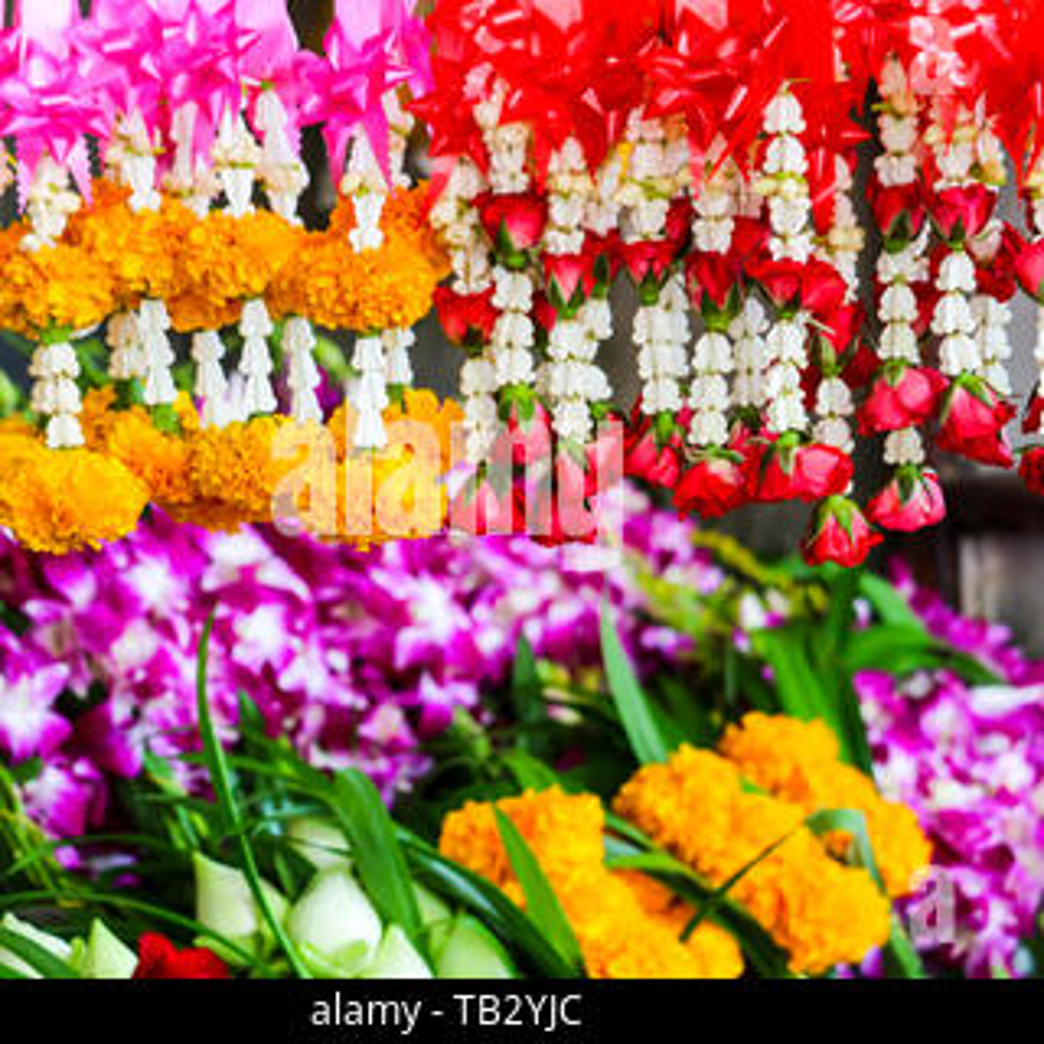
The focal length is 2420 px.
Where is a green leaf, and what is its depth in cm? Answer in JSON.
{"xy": [233, 804], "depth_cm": 129.8}
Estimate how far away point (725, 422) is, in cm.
104.8
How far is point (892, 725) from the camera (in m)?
1.596
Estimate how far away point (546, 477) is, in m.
1.060
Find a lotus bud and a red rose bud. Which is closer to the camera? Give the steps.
Lotus bud: at (334, 928), depth ≈ 127.2 cm
Red rose bud: at (804, 474), depth ≈ 103.0 cm
Depths: 103.0 < 127.2
Closer to the camera: red rose bud
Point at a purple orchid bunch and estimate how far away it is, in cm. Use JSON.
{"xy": [999, 787], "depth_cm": 159.6}
